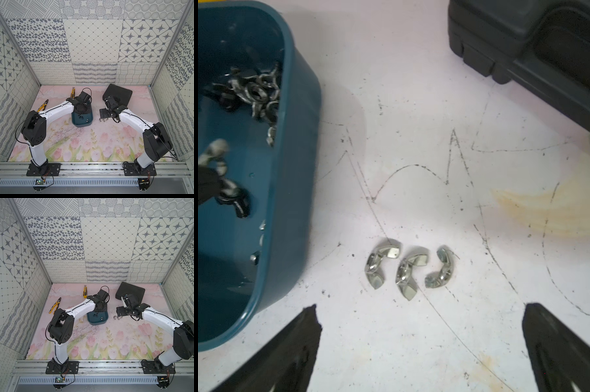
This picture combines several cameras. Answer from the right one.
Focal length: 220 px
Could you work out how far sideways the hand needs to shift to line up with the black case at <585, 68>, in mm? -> right 133 mm
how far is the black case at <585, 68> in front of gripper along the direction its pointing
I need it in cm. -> 13.9 cm
